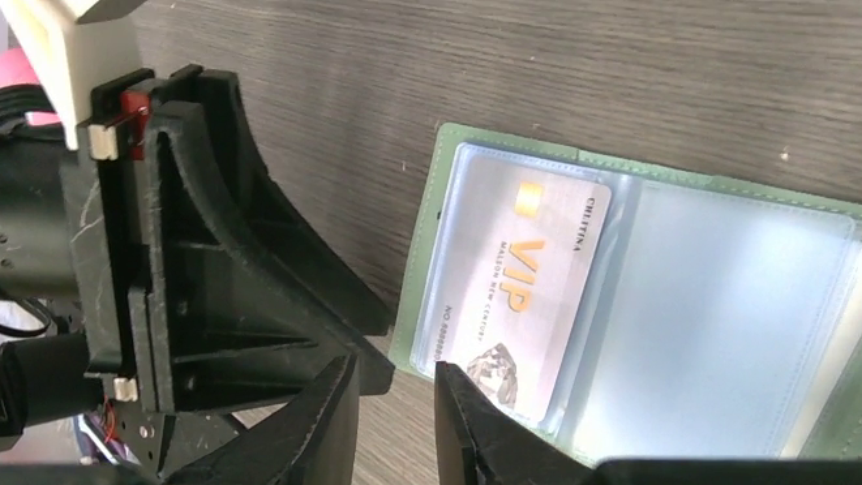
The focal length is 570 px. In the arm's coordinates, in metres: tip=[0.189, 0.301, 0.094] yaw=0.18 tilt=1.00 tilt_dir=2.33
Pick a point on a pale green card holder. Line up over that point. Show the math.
Pale green card holder: at (857, 432)
Spot straight below the gripper: (520, 343)
Gap right in the picture ≈ 0.097 m
Gap up in the picture ≈ -0.016 m
Picture right, in the arm's axes = (cos(yaw), sin(yaw)) = (cos(0.18), sin(0.18)) = (0.984, 0.179)
Picture up, in the arm's axes = (-sin(yaw), cos(yaw)) = (-0.179, 0.984)
Move = gap right × picture right + gap up × picture up = 0.097 × (0.984, 0.179) + (-0.016) × (-0.179, 0.984) = (0.098, 0.002) m
Target = tip + move = (0.189, 0.301) + (0.098, 0.002) = (0.287, 0.303) m
Distance to move = √(0.098² + 0.002²) = 0.098 m
Lined up to begin with (within 0.02 m)? 0.098 ≥ 0.02, so no
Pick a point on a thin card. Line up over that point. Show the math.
Thin card: at (523, 214)
Spot straight below the gripper: (520, 343)
Gap right in the picture ≈ 0.001 m
Gap up in the picture ≈ 0.046 m
Picture right, in the arm's axes = (cos(yaw), sin(yaw)) = (cos(0.18), sin(0.18)) = (0.984, 0.179)
Picture up, in the arm's axes = (-sin(yaw), cos(yaw)) = (-0.179, 0.984)
Move = gap right × picture right + gap up × picture up = 0.001 × (0.984, 0.179) + 0.046 × (-0.179, 0.984) = (-0.007, 0.045) m
Target = tip + move = (0.189, 0.301) + (-0.007, 0.045) = (0.182, 0.346) m
Distance to move = √((-0.007)² + 0.045²) = 0.046 m
Lined up to begin with (within 0.02 m)? 0.046 ≥ 0.02, so no
